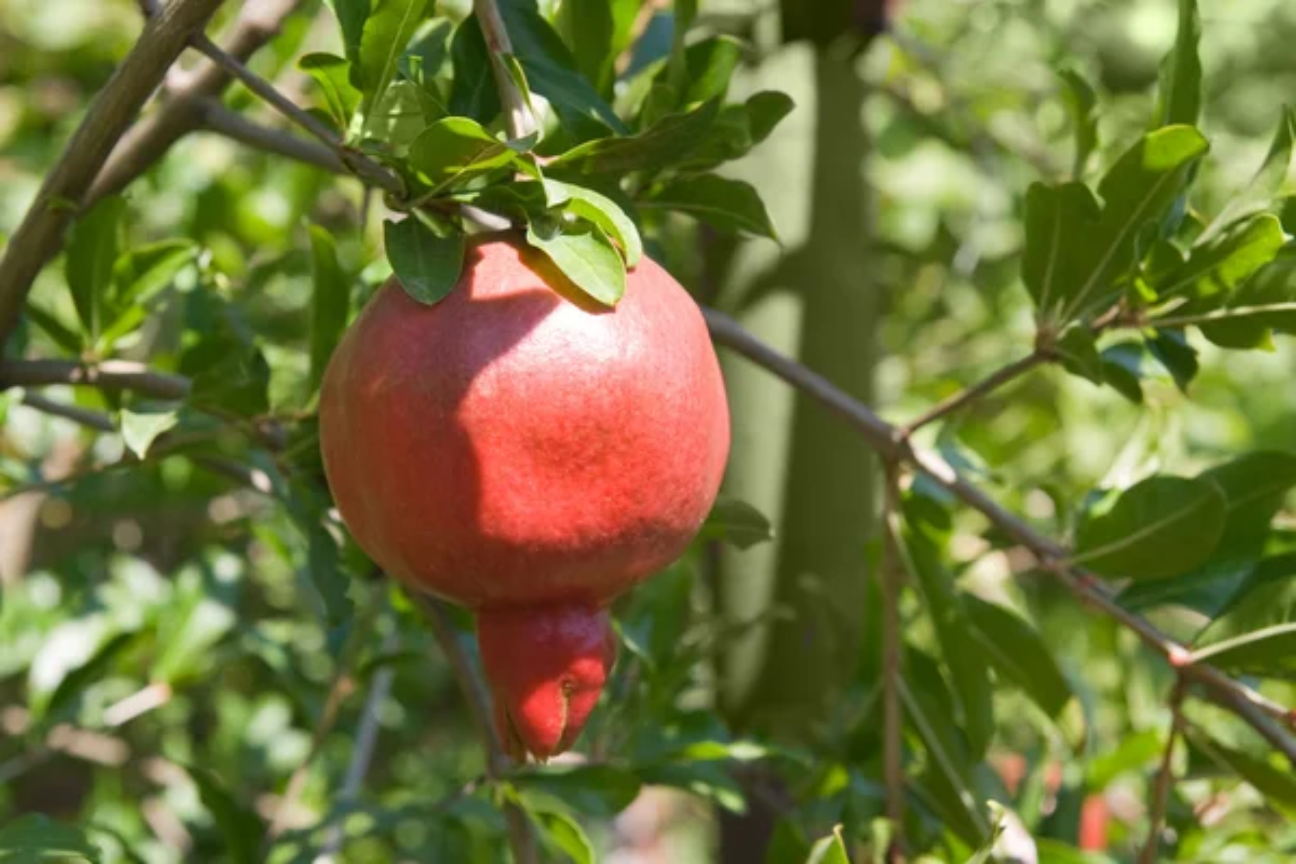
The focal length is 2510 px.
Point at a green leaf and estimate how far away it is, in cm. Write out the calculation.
Location: (947, 616)
Endpoints: (912, 495), (983, 754)
Span in the image = √((983 − 912)² + (754 − 495)²) = 269 px
Physical span ≈ 7.2 cm
Distance from the camera = focal length × physical span / span in the image = 2510 × 7.2 / 269 = 67.2 cm
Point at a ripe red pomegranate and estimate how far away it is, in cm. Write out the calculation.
Location: (528, 461)
Endpoints: (506, 236), (558, 750)
Span in the image = √((558 − 506)² + (750 − 236)²) = 517 px
Physical span ≈ 10.4 cm
Distance from the camera = focal length × physical span / span in the image = 2510 × 10.4 / 517 = 50.5 cm
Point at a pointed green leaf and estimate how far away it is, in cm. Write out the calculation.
Location: (327, 301)
Endpoints: (314, 389), (327, 232)
Span in the image = √((327 − 314)² + (389 − 232)²) = 158 px
Physical span ≈ 4.0 cm
Distance from the camera = focal length × physical span / span in the image = 2510 × 4.0 / 158 = 63.5 cm
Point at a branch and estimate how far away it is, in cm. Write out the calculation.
Location: (299, 117)
Endpoints: (195, 37), (402, 193)
Span in the image = √((402 − 195)² + (193 − 37)²) = 259 px
Physical span ≈ 5.6 cm
Distance from the camera = focal length × physical span / span in the image = 2510 × 5.6 / 259 = 54.3 cm
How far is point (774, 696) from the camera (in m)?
0.85
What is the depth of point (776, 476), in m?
0.84
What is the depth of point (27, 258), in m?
0.59
